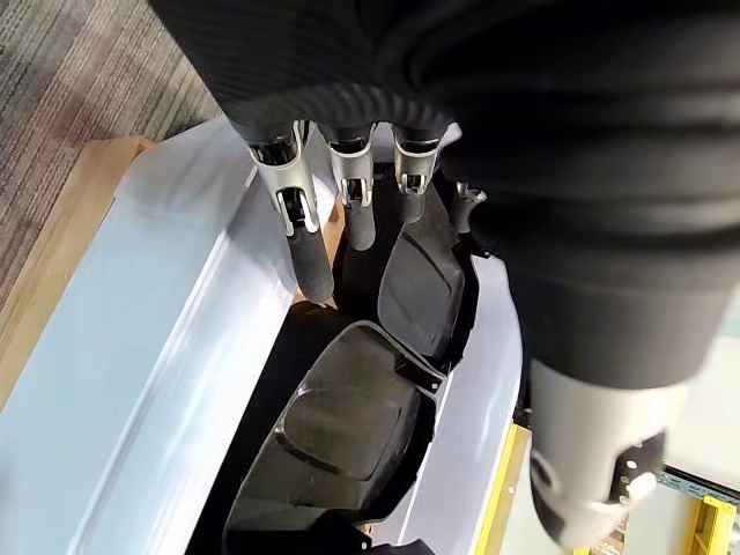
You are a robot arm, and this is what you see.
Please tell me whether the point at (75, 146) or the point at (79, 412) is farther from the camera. The point at (75, 146)
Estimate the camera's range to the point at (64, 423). Approximately 224 millimetres
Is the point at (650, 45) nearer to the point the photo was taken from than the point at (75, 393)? Yes
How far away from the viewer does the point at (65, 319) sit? Approximately 288 millimetres
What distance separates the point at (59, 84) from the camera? Approximately 424 millimetres
